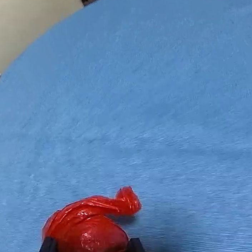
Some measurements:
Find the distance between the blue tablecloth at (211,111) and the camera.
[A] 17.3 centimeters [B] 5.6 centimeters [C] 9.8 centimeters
[A]
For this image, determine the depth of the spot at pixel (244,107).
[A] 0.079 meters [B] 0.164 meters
[B]
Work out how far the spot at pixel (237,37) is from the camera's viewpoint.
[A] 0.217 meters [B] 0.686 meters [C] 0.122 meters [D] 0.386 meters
[A]
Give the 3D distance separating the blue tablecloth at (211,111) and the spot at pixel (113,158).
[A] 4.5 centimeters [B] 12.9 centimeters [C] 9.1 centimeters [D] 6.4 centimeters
[C]
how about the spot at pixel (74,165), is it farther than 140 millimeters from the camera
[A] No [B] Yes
[B]
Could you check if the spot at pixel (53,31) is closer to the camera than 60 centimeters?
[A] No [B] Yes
[B]
